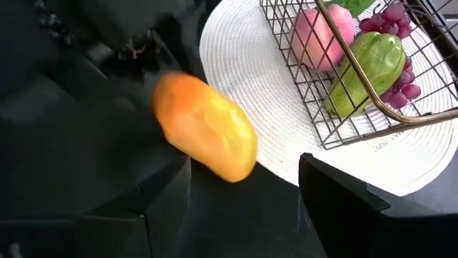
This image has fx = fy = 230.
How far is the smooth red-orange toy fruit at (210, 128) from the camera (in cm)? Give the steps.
Actual span ≈ 11.4 cm
Endpoints: (154, 91), (255, 158)
Span in the image = √((255 − 154)² + (158 − 91)²) = 121 px
Distance from the camera = focal length × actual span ÷ span in the image = 230 × 11.4 ÷ 121 = 21.7 cm
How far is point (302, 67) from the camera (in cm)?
31.2
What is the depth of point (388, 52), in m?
0.24
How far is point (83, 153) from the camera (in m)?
0.23
